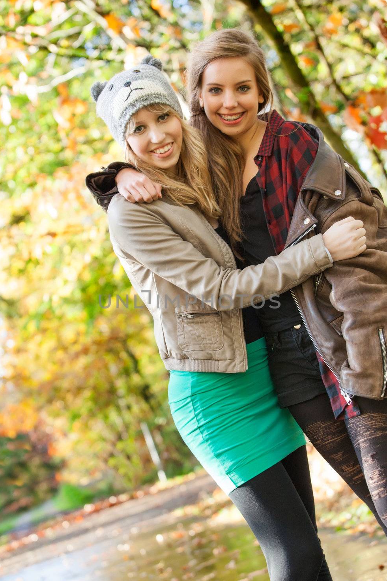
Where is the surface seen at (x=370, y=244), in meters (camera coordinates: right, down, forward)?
(0.63, -0.16, 2.44)

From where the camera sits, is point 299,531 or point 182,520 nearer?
point 299,531

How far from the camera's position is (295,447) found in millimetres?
2700

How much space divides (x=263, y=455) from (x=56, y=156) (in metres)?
8.50

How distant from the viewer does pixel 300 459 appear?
109 inches

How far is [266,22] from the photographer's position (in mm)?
4701

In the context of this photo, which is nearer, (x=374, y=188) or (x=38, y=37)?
(x=374, y=188)

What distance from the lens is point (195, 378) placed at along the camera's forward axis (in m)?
2.60

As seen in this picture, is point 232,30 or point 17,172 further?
point 17,172

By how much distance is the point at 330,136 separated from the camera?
15.9ft

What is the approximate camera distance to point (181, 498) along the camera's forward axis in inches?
417

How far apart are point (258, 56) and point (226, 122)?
0.30m

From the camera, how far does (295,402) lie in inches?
102

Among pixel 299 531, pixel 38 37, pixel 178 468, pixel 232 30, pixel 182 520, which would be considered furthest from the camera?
pixel 178 468

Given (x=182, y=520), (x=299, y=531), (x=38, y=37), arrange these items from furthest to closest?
(x=182, y=520) → (x=38, y=37) → (x=299, y=531)

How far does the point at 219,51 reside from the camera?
277cm

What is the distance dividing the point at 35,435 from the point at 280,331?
20.6 metres

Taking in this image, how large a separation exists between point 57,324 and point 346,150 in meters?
9.34

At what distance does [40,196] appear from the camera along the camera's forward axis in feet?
27.1

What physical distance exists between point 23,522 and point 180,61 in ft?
56.3

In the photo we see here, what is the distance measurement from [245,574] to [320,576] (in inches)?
85.2

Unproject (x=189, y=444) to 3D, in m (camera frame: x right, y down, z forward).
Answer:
(-0.02, 0.62, 2.70)

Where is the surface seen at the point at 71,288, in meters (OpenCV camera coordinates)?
(-1.53, -0.02, 8.47)
